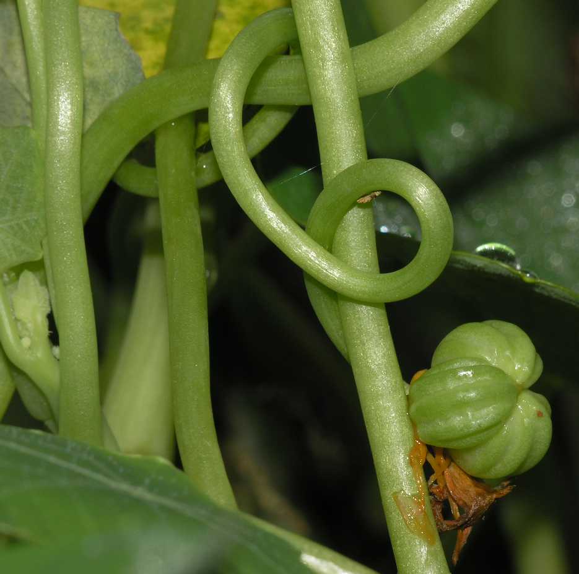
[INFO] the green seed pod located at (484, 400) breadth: 13 mm
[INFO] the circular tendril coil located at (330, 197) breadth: 12 mm
